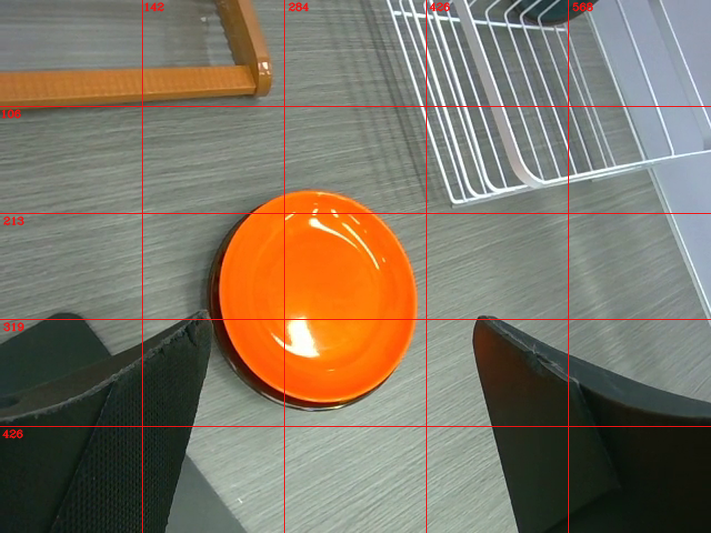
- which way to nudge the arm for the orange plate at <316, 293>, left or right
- Left.
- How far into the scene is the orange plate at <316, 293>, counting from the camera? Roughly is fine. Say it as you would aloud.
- Thirty-two centimetres.
